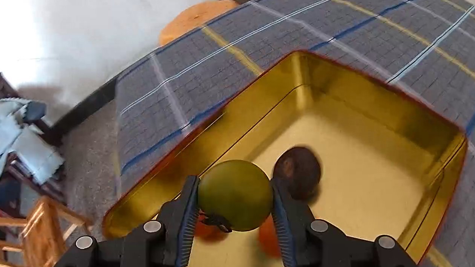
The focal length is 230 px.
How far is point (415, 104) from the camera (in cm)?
12.9
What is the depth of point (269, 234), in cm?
13.7
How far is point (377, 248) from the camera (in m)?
0.060
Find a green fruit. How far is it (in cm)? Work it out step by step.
Pixel: (235, 190)
Endpoints: (203, 175), (270, 211)
Span in the image = sqrt((270 - 203)^2 + (211 - 175)^2) = 76 px
Physical span: about 3.5 cm
Depth = focal length * physical span / span in the image = 230 * 3.5 / 76 = 10.6 cm
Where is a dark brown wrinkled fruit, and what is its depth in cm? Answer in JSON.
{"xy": [296, 166], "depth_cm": 15.6}
